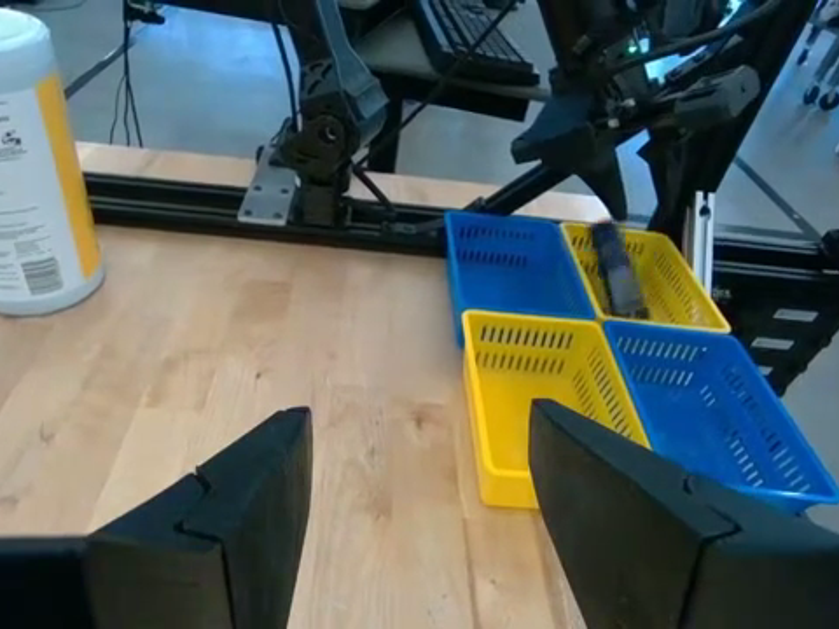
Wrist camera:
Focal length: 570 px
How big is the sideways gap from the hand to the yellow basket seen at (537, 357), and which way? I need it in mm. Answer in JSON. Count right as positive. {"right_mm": 130}
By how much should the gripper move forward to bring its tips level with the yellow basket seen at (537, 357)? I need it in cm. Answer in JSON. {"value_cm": 32.8}
